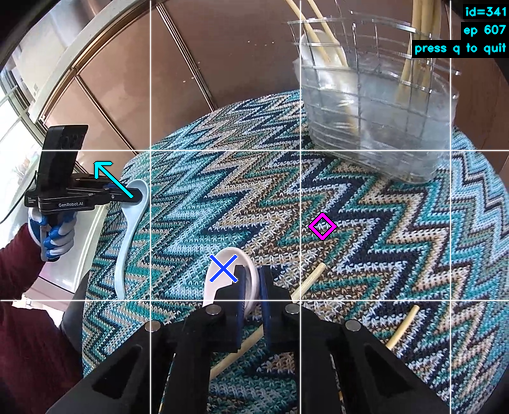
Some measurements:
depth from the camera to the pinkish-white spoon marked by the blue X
12.4 cm
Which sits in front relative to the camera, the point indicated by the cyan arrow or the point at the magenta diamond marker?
The point at the magenta diamond marker
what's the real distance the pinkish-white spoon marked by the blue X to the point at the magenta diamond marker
7.8 cm
